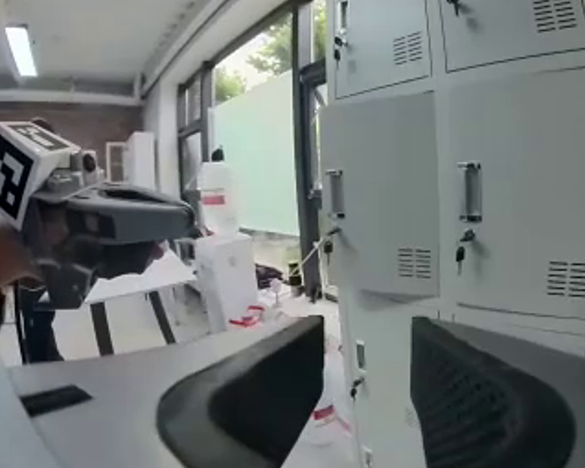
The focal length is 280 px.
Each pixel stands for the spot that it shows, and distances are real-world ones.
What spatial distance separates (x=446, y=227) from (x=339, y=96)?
411 millimetres

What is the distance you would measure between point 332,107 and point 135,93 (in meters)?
5.01

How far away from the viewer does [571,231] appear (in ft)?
0.98

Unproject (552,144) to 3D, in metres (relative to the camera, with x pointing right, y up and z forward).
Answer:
(0.400, 0.127, 0.294)

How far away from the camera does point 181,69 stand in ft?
10.69

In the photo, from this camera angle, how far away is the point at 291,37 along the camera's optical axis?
1.73 metres

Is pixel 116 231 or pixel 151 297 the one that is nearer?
pixel 116 231

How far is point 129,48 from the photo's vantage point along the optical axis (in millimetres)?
3095

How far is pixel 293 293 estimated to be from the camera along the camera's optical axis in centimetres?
211.3

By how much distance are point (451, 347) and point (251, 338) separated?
67mm

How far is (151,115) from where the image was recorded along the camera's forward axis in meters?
4.07

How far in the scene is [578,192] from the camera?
27.9cm

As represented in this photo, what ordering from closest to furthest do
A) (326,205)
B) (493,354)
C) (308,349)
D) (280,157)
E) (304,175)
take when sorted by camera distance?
(493,354)
(308,349)
(326,205)
(304,175)
(280,157)

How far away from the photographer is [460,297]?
482 mm

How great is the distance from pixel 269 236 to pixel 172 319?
4.366 ft

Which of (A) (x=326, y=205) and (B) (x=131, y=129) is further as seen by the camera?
(B) (x=131, y=129)

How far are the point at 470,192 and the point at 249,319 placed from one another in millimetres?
1377

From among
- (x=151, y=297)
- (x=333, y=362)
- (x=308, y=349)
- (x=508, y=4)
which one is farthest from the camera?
(x=151, y=297)

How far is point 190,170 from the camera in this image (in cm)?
394.6

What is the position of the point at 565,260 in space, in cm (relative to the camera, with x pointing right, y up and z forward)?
(42.6, -6.5, 31.4)

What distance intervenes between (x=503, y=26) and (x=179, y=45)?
3.49 m

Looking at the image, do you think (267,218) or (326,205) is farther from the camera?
(267,218)

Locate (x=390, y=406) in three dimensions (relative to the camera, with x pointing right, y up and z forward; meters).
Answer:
(0.244, -0.487, 0.698)
